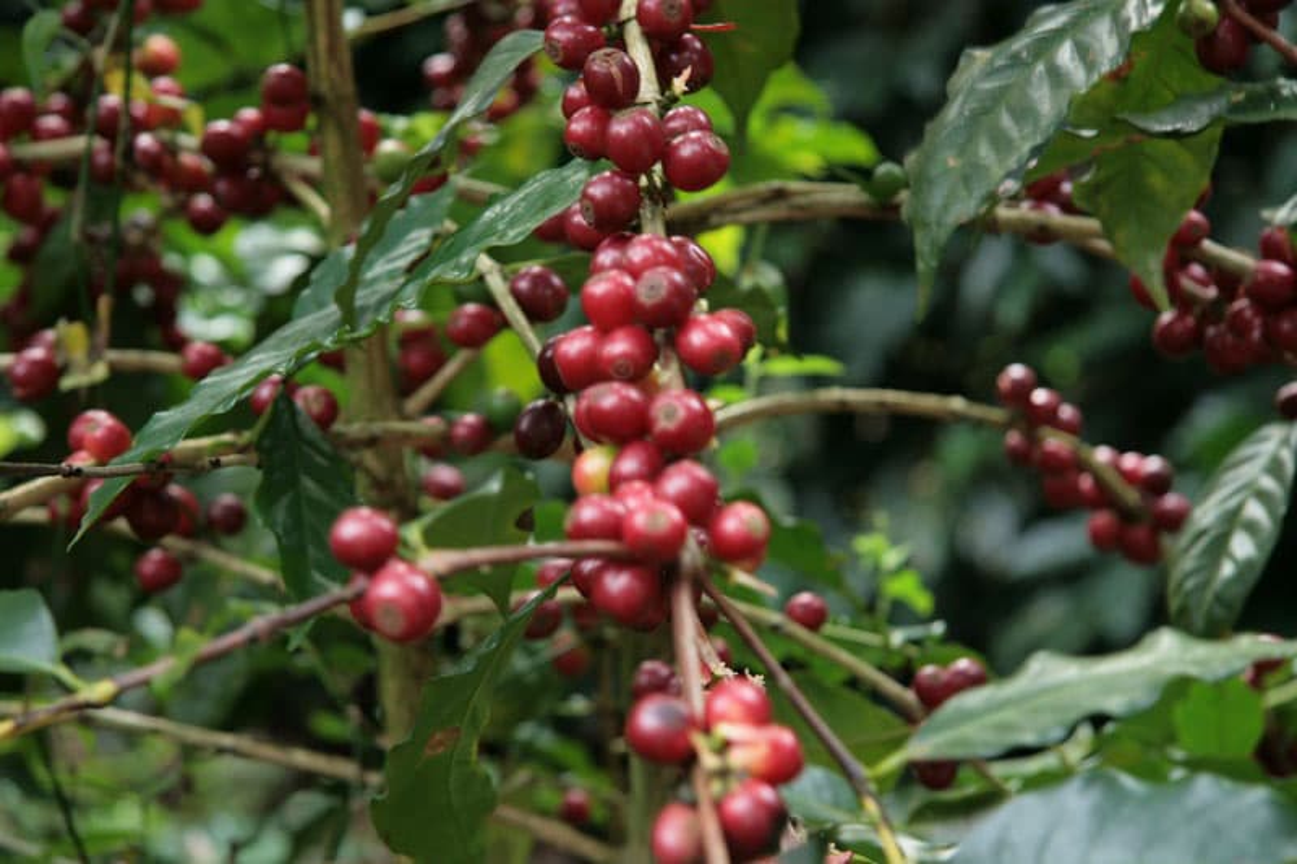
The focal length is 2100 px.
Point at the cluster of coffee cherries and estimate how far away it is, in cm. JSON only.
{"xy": [140, 500], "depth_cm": 50.6}
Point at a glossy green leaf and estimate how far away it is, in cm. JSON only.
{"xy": [1147, 164], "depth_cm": 49.8}
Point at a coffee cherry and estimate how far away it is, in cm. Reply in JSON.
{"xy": [401, 602], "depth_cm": 34.9}
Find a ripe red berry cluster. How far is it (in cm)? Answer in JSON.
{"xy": [1083, 480], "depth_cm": 65.8}
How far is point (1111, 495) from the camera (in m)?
0.646
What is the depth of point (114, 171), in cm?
64.0
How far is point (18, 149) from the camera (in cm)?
65.4
